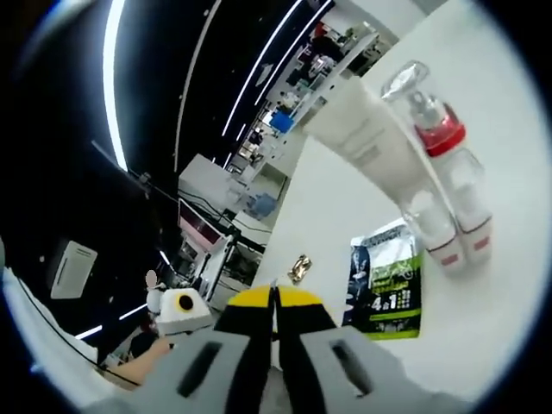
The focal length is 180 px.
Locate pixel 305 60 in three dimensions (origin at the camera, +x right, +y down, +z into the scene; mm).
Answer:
(769, -3587, 3368)

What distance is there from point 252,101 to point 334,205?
5458mm

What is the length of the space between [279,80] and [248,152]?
2.402 meters

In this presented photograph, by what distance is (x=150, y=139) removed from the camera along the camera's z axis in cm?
260.6

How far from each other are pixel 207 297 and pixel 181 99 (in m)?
3.331

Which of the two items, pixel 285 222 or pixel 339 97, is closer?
pixel 339 97

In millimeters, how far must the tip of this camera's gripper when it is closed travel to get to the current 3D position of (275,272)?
378

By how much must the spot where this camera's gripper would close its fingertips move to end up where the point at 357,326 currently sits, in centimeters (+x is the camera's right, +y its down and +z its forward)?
(9.3, 9.7, 4.6)

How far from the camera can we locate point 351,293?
8.61 inches

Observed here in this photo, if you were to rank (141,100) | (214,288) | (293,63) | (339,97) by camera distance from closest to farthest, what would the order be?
(339,97) < (214,288) < (141,100) < (293,63)

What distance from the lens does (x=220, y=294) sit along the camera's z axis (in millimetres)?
1768

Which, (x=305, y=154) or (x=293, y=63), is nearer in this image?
(x=305, y=154)

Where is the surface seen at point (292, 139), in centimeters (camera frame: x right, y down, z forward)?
(27.6, -101.3, 261.9)

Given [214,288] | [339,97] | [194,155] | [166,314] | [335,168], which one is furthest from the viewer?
[194,155]

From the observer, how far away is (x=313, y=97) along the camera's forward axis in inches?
94.43

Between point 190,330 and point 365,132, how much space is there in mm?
288

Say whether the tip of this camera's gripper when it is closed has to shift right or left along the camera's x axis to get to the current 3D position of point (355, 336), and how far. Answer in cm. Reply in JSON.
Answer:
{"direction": "right", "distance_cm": 1.9}

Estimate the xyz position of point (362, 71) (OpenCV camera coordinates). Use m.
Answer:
(1.446, -2.215, 2.096)

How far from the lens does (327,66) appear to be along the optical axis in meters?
3.059

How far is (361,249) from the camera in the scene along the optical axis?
25.1 cm

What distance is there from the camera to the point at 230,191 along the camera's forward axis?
4152mm

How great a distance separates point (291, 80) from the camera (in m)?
4.003

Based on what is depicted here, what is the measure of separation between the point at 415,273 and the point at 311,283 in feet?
0.675

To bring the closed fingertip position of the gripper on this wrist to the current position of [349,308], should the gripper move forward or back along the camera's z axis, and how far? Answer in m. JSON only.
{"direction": "forward", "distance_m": 0.077}

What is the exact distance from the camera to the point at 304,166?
80.3 centimetres

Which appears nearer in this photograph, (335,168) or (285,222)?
(335,168)

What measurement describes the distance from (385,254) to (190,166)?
15.832 ft
